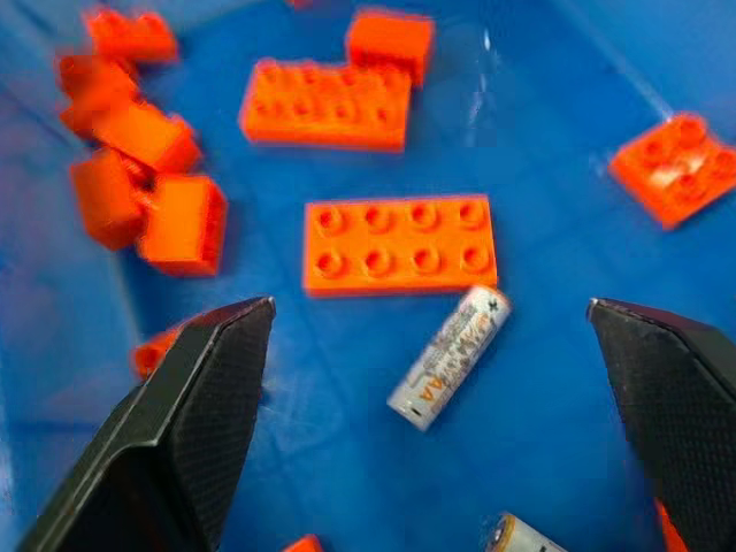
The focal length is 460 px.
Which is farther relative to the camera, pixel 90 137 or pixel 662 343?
pixel 90 137

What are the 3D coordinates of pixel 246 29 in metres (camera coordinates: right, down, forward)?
(-0.052, -0.112, 0.204)

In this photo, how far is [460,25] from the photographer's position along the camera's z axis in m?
0.20

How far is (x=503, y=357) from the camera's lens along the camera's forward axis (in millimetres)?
144

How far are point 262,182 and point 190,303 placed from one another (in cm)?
5.3

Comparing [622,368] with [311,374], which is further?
[311,374]

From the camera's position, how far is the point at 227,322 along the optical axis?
0.262ft

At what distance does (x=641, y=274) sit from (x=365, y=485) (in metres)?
0.12

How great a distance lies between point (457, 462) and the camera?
0.441ft

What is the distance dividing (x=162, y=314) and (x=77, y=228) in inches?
1.67

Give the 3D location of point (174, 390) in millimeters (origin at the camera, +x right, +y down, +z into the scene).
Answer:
(-27, 16, 65)

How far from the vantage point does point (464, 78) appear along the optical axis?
0.19m

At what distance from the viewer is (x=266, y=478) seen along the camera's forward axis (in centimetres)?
13.6

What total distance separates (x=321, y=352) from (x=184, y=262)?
0.179ft

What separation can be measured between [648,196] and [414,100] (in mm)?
95

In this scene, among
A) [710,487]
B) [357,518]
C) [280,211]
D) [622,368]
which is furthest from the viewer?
[280,211]

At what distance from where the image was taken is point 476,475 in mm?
133

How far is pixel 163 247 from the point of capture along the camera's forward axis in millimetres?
150

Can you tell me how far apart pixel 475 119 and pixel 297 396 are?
126 mm

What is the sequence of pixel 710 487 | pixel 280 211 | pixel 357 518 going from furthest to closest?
pixel 280 211 > pixel 357 518 > pixel 710 487

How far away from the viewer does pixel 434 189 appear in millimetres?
170

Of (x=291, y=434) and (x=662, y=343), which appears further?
(x=291, y=434)

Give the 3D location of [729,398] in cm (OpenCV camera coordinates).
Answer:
(5.1, 1.7, 6.2)
